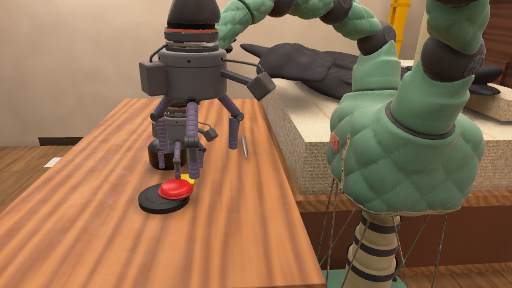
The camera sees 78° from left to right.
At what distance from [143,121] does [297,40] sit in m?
1.977

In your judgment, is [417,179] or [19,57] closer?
[417,179]

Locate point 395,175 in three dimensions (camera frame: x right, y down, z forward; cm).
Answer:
(34.7, 7.8, 78.9)

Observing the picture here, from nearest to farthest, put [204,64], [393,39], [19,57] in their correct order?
[204,64], [393,39], [19,57]

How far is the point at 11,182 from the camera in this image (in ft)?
7.786

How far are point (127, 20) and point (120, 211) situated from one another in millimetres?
2409

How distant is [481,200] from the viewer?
1486 millimetres

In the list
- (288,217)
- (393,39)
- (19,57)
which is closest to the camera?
(288,217)

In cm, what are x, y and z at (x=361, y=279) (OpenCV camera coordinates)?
(36.0, 46.3, 108.4)

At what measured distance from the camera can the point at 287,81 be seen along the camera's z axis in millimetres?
2457

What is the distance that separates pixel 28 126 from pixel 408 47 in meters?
3.598

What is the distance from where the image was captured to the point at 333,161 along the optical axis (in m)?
1.013

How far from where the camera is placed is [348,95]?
988 millimetres

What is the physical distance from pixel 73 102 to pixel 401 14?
2.933 metres

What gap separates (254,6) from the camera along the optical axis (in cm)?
77.8

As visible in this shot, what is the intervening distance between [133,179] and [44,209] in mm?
204

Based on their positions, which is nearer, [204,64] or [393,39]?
[204,64]

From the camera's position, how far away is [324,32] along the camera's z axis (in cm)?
284.5

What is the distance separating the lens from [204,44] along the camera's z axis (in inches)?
14.20

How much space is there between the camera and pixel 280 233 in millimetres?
649

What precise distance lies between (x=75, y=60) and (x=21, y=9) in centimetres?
52.1

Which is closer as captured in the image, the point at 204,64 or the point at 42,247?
the point at 204,64

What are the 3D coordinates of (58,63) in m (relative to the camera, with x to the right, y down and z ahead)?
(-1.701, -0.693, 2.731)
